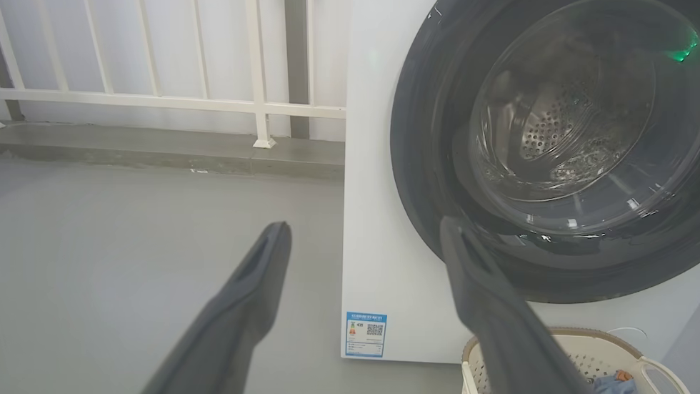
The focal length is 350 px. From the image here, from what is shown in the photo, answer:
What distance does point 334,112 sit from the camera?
4.213ft

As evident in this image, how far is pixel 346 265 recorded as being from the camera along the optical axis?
534 millimetres

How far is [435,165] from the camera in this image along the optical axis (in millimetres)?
427

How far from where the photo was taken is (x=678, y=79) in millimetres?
381

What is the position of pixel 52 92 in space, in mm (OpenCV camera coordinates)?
(-1076, -378, 1305)

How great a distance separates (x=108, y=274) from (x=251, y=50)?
788 millimetres

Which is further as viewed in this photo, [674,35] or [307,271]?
[307,271]

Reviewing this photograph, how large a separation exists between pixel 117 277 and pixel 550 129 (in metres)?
0.94

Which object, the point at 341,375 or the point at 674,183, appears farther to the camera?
the point at 341,375

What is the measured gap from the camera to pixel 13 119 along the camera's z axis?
1.48m

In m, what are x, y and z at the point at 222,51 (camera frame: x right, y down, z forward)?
(-0.448, -0.514, 1.257)

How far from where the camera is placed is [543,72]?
0.41 m

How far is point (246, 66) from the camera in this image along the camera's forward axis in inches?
50.33

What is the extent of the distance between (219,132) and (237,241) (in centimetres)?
67.4

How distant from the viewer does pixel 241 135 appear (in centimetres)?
147.9

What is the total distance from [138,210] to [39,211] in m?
0.28
